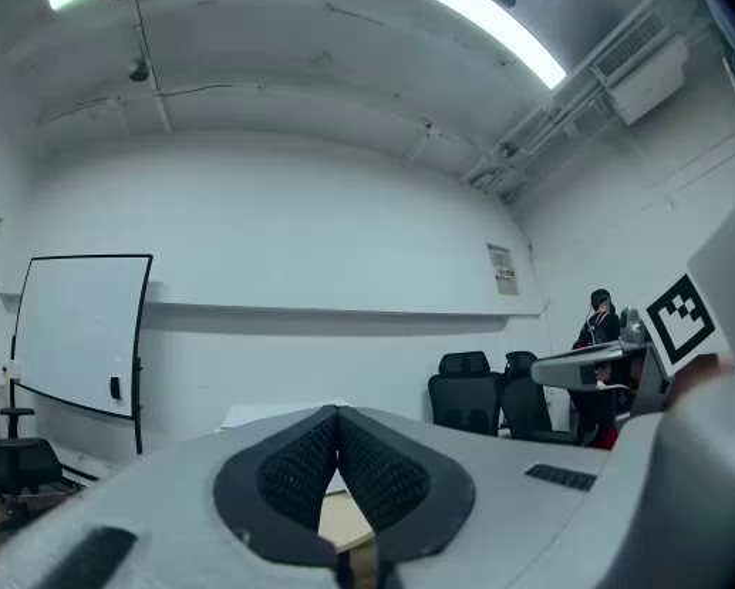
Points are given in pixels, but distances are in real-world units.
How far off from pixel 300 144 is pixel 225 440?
6.916 feet

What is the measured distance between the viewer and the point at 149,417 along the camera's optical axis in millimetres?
784

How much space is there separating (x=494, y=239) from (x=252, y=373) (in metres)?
2.573

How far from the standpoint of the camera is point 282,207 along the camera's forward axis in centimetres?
135.6

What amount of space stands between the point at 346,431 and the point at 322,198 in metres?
1.640

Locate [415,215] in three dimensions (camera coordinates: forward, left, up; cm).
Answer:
(180.9, -42.6, 67.9)

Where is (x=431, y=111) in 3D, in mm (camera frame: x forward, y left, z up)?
(1539, -600, 1565)

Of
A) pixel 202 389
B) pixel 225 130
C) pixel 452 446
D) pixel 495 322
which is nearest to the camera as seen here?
pixel 452 446

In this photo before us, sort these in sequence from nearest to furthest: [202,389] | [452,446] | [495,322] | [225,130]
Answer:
[452,446], [202,389], [225,130], [495,322]

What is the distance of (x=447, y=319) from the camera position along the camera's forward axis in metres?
1.787

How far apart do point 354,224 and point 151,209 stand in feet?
4.852

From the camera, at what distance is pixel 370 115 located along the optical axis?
5.023 feet

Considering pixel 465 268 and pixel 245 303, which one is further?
pixel 465 268

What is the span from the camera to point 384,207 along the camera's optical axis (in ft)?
5.571

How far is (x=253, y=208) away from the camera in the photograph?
127.4cm

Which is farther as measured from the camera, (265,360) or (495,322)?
(495,322)

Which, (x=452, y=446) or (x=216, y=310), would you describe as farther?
(x=216, y=310)

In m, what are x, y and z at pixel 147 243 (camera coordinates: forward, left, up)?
(0.928, 1.384, 0.347)

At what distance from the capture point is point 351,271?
1.419 m

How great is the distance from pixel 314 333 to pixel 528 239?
293.0 cm

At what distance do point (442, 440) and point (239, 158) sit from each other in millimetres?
1968

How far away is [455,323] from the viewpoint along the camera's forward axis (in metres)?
1.810

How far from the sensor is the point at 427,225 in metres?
1.823
